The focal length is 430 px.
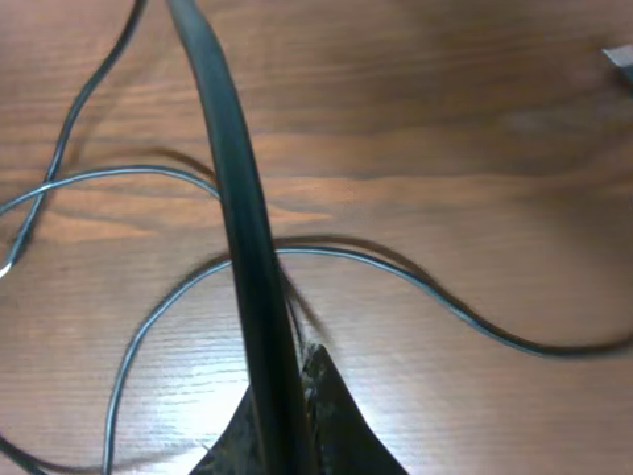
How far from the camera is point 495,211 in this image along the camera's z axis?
9.71 inches

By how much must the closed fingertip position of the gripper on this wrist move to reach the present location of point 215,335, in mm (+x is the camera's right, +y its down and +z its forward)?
(-52, 23, 153)

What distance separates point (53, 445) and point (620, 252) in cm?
34.7

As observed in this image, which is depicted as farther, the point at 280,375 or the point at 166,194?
the point at 166,194

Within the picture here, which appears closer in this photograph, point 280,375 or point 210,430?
point 280,375

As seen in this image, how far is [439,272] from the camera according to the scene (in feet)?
0.81

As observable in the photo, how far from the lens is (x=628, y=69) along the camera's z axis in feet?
0.81

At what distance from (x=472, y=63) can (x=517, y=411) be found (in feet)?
0.64

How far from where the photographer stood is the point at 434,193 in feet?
0.81

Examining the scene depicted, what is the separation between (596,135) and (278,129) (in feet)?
0.58

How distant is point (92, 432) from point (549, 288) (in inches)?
10.93

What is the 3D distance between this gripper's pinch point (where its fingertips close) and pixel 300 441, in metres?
0.04

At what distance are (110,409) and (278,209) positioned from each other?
0.514 ft

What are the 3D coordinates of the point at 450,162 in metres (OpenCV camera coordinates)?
(0.075, -0.042, 0.248)

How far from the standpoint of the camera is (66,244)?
0.25m

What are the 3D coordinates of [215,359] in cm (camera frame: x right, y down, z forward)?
(-5.9, 7.1, 24.7)

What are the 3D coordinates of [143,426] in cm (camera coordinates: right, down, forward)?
(-10.3, 11.3, 24.7)

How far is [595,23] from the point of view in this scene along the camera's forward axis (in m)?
0.25

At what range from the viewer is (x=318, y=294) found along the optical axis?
247 mm

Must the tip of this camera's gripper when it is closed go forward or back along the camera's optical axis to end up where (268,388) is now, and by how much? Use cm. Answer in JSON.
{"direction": "back", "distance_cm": 3.5}

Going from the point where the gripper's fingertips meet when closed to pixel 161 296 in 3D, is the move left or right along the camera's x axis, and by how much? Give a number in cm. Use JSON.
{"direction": "left", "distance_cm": 8.5}

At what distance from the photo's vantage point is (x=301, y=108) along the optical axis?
0.25 meters

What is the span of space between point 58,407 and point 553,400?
0.29 meters

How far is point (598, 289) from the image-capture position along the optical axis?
24.5 centimetres
